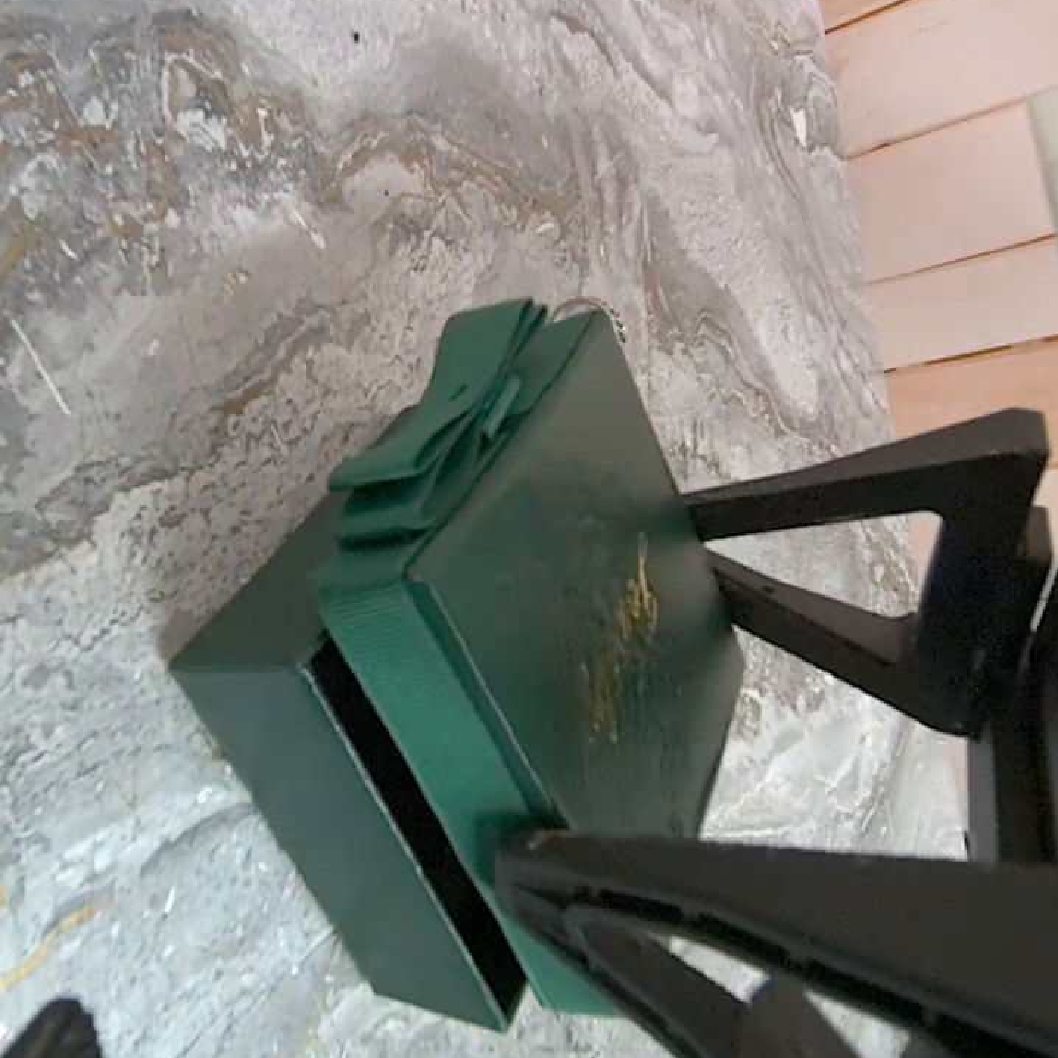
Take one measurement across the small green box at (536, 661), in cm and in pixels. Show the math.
Real size ≈ 9.5 cm
Edge pixels: (271, 828), (704, 557)
Apparent size = √((704 − 271)² + (828 − 557)²) = 511 px
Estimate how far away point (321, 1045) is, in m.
0.184
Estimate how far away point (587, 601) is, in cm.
16.0
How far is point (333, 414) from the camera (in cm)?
20.3
